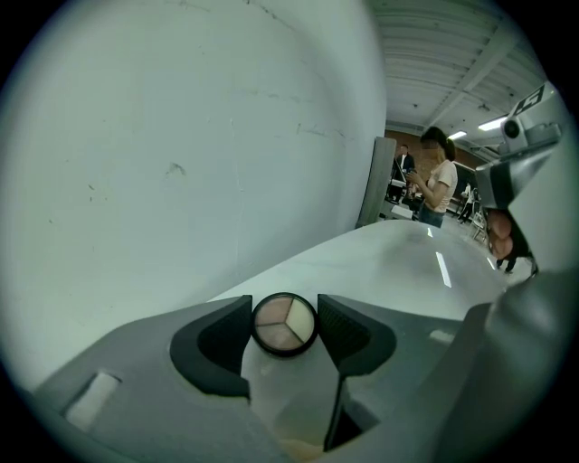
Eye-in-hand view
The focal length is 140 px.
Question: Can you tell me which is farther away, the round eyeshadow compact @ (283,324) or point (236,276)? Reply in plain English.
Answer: It would be point (236,276).

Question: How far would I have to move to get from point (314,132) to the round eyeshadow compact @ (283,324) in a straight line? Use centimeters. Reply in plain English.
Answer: Straight line: 25.3 cm.

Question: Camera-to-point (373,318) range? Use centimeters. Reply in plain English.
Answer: 5.1 cm from the camera.

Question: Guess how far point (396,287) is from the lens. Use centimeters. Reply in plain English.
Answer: About 13.9 cm.

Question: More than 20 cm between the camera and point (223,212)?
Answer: No

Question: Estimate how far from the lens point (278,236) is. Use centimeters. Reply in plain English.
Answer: I'd say 20.6 cm.

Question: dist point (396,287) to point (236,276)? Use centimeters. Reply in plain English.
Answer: 20.3 cm or so.

